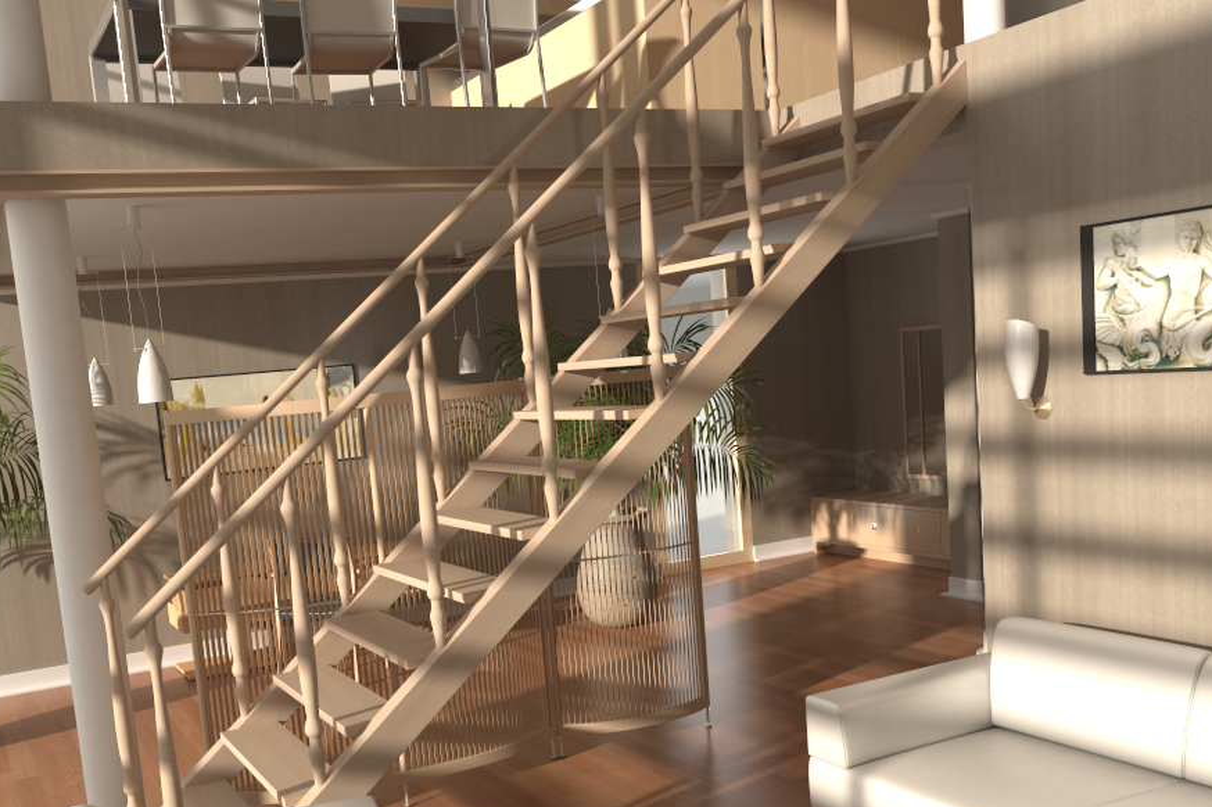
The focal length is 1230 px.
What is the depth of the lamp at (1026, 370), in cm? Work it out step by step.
Edge pixels: (1021, 320), (1038, 418)
Physical size: about 34.6 cm
Size in the image = sqrt((1038 - 1021)^2 + (418 - 320)^2) = 99 px
Distance = focal length * physical size / size in the image = 1230 * 34.6 / 99 = 429.9 cm
